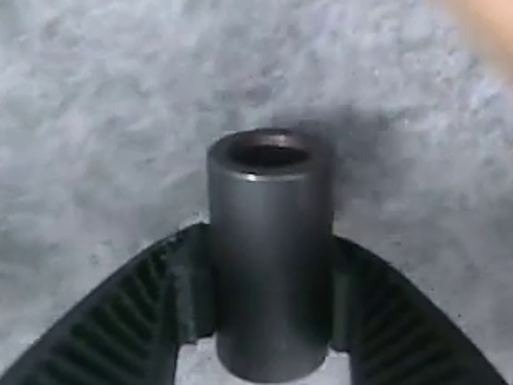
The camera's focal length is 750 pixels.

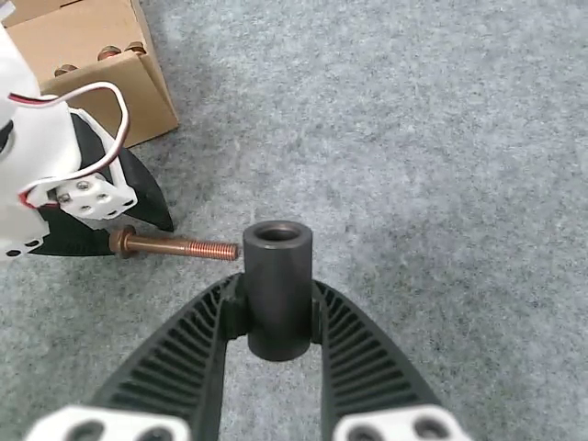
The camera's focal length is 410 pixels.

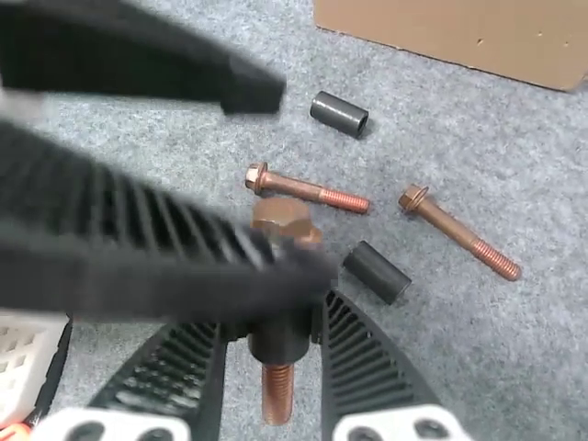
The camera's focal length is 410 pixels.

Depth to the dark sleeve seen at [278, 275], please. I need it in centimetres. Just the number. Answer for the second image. 11.6
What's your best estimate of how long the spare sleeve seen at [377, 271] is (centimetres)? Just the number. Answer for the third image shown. 3.4
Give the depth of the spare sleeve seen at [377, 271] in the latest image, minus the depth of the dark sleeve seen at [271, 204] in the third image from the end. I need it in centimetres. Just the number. 11.5
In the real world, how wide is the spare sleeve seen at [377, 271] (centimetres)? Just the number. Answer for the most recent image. 1.8
